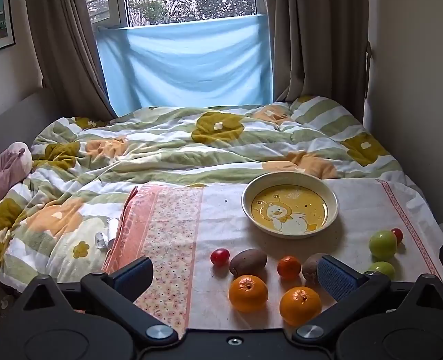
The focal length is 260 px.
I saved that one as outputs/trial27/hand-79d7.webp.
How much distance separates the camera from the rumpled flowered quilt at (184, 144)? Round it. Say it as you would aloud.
One hundred seventeen centimetres
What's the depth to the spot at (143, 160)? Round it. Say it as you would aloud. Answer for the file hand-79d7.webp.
One hundred six centimetres
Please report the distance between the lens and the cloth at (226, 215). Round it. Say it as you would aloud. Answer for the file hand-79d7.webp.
Fifty-three centimetres
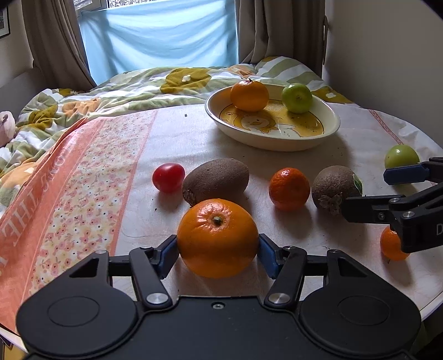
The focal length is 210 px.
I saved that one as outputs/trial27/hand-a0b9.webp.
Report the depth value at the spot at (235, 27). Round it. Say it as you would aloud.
One hundred ten centimetres
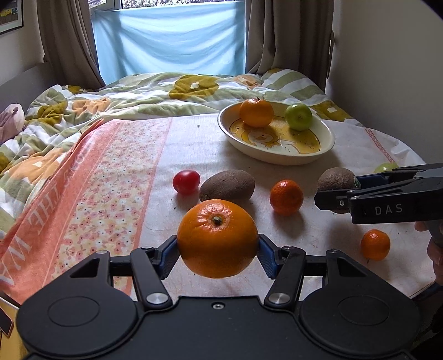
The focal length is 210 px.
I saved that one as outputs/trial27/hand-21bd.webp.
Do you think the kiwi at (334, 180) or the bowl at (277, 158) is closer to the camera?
The kiwi
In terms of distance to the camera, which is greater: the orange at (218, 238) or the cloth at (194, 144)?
The cloth
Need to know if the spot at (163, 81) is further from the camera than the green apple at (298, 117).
Yes
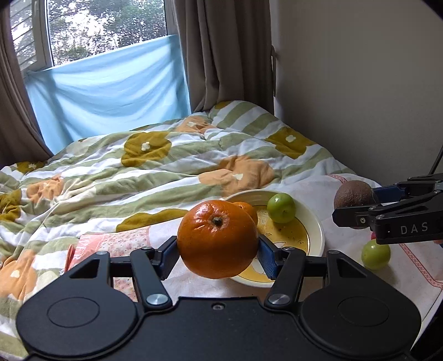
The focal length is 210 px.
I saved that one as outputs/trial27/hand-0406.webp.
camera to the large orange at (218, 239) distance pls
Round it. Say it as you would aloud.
Twelve centimetres
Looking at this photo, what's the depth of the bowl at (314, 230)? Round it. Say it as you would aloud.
Thirty-two centimetres
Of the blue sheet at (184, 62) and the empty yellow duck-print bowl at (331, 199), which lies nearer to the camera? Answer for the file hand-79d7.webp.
The empty yellow duck-print bowl
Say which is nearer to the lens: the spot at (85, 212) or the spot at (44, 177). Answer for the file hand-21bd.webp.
The spot at (85, 212)
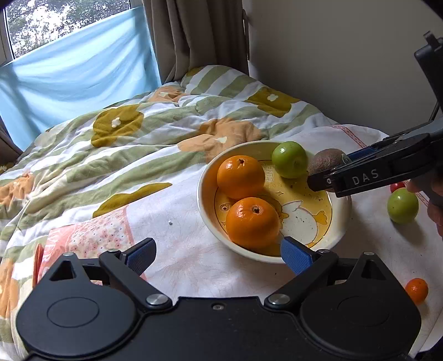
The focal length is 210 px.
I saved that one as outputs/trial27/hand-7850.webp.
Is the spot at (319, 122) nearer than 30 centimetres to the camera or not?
No
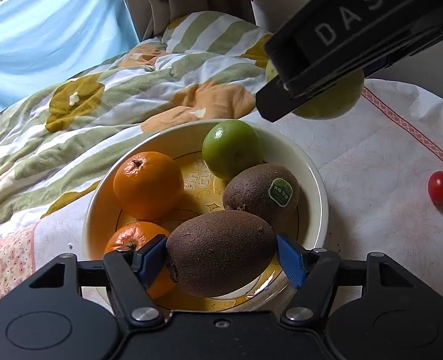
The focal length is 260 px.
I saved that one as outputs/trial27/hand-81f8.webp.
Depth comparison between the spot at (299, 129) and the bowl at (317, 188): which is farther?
The spot at (299, 129)
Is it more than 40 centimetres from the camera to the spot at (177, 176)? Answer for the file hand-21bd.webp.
No
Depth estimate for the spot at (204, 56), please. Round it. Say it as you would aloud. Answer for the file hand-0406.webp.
One hundred one centimetres
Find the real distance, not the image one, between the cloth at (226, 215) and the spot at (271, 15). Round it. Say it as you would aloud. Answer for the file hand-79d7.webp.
One hundred twenty-six centimetres
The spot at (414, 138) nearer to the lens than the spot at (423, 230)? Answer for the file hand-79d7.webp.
No
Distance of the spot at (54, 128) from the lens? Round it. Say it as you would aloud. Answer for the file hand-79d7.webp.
One hundred twenty-five centimetres
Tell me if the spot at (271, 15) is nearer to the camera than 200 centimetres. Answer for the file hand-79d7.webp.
Yes
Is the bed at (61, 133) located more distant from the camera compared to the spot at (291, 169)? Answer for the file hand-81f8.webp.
Yes
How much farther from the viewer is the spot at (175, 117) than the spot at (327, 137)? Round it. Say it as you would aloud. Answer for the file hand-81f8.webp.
Thirty-five centimetres
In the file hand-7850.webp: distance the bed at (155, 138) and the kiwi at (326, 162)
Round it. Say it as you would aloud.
Sixty-four centimetres
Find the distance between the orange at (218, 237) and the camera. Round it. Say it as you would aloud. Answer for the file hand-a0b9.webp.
Twelve centimetres
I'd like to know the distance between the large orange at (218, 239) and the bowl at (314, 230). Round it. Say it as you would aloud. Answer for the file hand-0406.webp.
Twenty-seven centimetres
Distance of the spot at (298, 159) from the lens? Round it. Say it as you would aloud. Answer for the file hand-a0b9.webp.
Twenty-four centimetres
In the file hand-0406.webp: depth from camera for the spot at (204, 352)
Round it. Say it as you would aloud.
Four centimetres
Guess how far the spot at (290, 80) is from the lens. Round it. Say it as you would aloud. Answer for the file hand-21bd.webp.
One hundred two centimetres
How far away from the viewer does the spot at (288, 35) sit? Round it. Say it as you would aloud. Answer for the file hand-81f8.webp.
Six centimetres
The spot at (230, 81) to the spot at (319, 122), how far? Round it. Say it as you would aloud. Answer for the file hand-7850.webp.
Fifty-two centimetres
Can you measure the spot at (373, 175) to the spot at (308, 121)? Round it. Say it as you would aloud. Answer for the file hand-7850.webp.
Sixty-five centimetres
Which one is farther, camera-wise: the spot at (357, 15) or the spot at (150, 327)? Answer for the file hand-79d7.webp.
The spot at (357, 15)
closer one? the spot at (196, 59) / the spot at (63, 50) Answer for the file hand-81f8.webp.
The spot at (196, 59)
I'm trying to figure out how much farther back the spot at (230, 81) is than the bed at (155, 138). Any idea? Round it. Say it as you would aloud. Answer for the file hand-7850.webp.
Twenty-four centimetres
